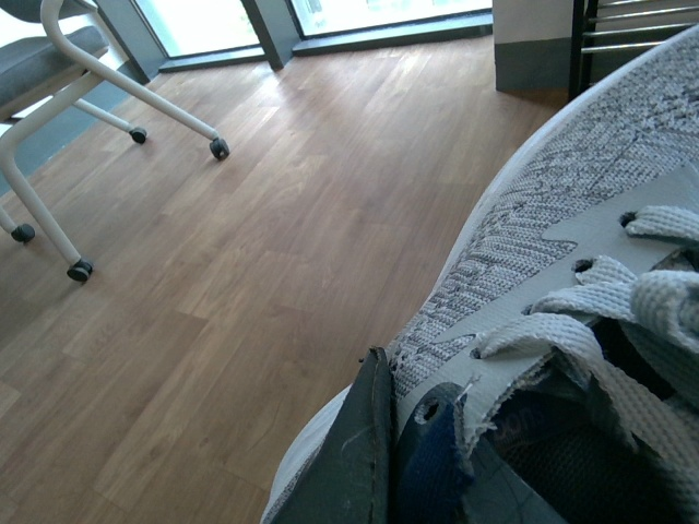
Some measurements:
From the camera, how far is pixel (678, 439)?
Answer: 7.2 cm
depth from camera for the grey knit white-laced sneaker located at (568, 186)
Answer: 10.7 cm
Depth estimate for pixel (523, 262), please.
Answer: 9.5 cm
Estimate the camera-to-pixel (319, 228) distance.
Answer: 86.8 cm
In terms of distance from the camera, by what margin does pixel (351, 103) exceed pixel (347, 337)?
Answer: 49.0 cm
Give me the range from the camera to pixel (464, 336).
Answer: 8.5 cm
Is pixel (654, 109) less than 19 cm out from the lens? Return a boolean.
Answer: true
